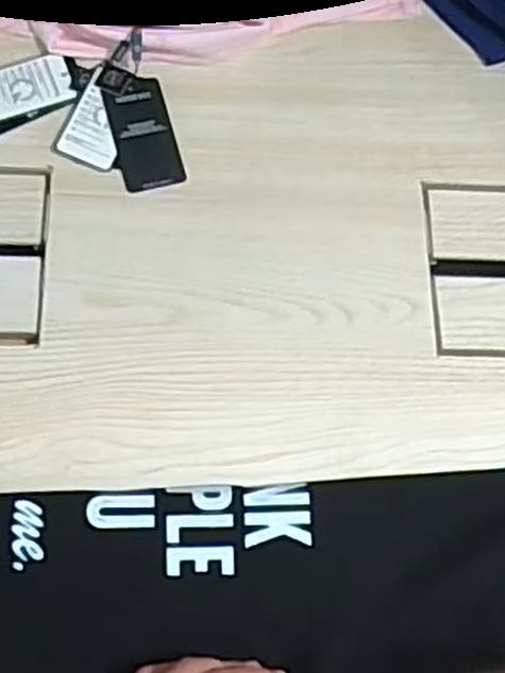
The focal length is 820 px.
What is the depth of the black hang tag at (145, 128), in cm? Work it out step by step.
Endpoints: (134, 77), (165, 187)
Real size ≈ 9.4 cm
Size in the image = √((165 − 134)² + (187 − 77)²) = 114 px
Distance from the camera = focal length × real size ÷ size in the image = 820 × 9.4 ÷ 114 = 67.6 cm
